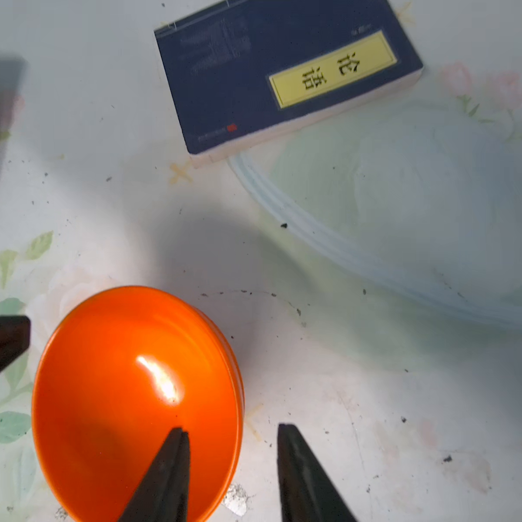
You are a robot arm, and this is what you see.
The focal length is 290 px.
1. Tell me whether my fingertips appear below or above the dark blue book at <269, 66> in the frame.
The fingertips appear below the dark blue book at <269, 66> in the frame.
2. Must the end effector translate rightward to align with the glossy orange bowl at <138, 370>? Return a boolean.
False
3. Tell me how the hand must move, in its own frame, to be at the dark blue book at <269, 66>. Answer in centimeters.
The fingertips will meet the dark blue book at <269, 66> after a gripper-frame move of 3.2 cm right, 11.7 cm up and 21.7 cm forward.
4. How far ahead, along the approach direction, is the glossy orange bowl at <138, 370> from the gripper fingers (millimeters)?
Ignoring sideways offset, the glossy orange bowl at <138, 370> is ahead of the fingertips along the tool axis by 72 mm.
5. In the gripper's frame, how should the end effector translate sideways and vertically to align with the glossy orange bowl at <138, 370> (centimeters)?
To center the glossy orange bowl at <138, 370> on the tool axis, the gripper moves 5.6 cm left and 4.6 cm down.
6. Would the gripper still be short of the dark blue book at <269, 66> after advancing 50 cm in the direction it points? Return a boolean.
False
